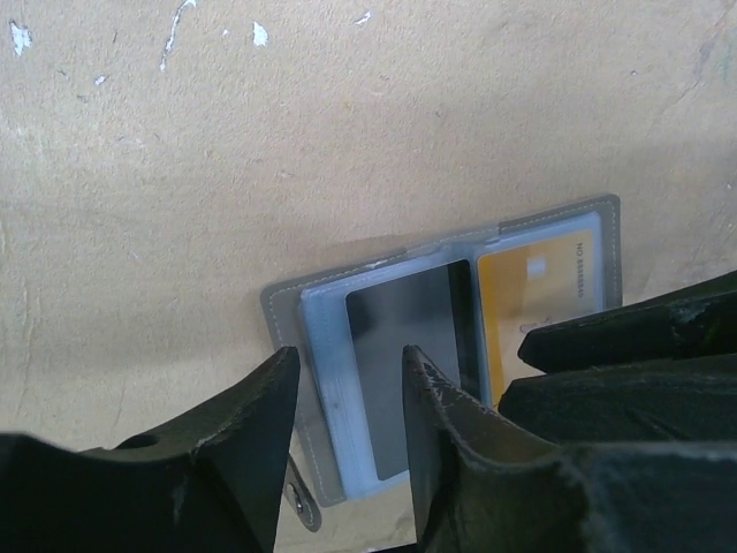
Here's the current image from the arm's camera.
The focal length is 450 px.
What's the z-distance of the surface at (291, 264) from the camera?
roughly 174 mm
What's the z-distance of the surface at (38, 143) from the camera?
roughly 143 mm
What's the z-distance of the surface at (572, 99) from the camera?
roughly 183 mm
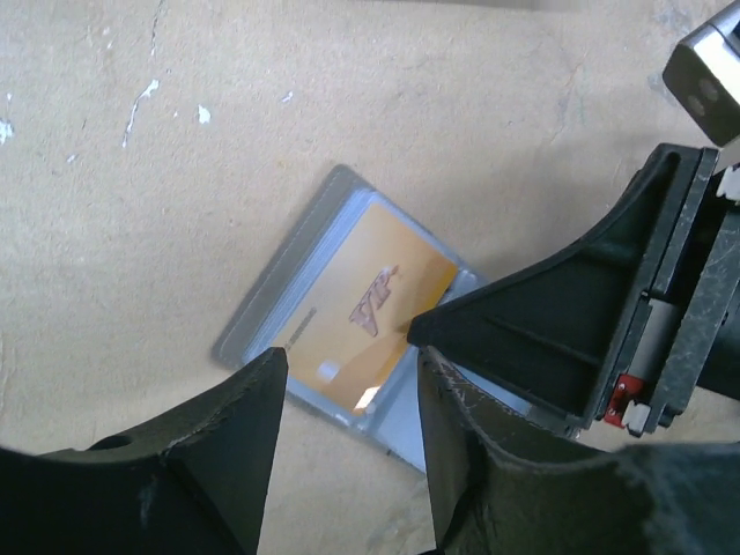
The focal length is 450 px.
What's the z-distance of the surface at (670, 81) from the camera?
roughly 189 mm
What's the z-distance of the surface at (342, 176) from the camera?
roughly 210 mm
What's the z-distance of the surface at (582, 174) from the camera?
roughly 256 mm
